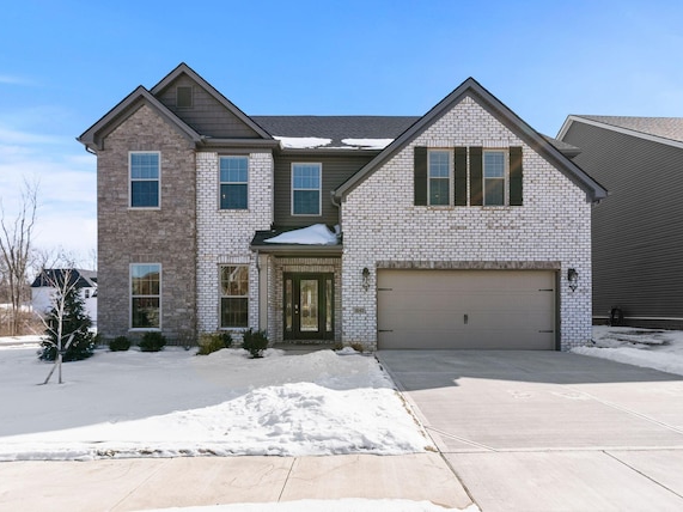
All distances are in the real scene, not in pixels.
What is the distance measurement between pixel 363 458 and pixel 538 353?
9467mm

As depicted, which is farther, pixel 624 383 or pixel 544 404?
pixel 624 383

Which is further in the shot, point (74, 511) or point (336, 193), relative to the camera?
point (336, 193)

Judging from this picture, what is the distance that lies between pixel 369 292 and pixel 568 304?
565cm

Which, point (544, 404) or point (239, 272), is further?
point (239, 272)

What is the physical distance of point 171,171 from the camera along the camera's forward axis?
547 inches

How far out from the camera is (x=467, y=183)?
13669 mm

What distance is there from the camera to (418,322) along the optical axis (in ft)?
45.0

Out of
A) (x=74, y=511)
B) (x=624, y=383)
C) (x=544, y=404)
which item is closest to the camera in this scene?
(x=74, y=511)

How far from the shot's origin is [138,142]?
13.8 m

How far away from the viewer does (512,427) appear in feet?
20.7

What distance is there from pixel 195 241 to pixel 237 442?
30.4ft

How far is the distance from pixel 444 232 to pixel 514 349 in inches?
154

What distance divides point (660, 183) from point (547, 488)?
1699 cm

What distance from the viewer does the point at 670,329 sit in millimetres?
16847

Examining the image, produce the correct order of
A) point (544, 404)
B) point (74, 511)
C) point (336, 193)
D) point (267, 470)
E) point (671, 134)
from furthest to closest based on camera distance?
point (671, 134) > point (336, 193) > point (544, 404) > point (267, 470) > point (74, 511)

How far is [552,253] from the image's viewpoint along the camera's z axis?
13602mm

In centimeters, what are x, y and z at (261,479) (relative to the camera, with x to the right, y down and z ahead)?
(-80, 222, 470)

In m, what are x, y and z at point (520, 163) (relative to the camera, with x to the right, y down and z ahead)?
(5.11, -2.64, 13.66)

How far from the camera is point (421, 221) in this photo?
13.5 m

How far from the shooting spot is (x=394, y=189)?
13.5 metres

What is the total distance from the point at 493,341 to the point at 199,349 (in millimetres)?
8364

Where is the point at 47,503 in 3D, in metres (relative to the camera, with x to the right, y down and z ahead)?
(-2.66, 2.23, 4.22)
